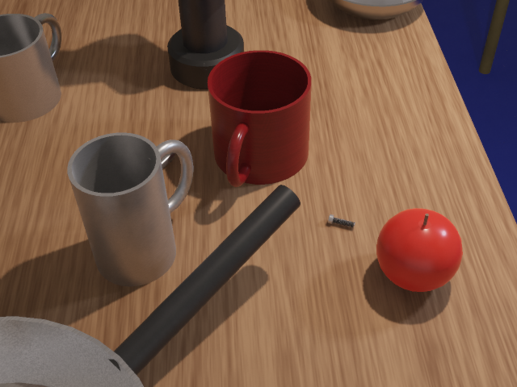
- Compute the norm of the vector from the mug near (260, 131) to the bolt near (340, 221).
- 9.9 centimetres.
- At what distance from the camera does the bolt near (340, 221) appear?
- 56.7 centimetres.
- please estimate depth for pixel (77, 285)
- 53.5 centimetres.
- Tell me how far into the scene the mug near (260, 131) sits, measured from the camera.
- 56.2 centimetres.
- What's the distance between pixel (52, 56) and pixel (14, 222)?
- 21.5 centimetres.
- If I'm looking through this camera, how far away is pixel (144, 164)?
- 51.8 centimetres.
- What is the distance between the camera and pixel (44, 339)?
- 46.1 centimetres.
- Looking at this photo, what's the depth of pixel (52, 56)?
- 71.4 centimetres.
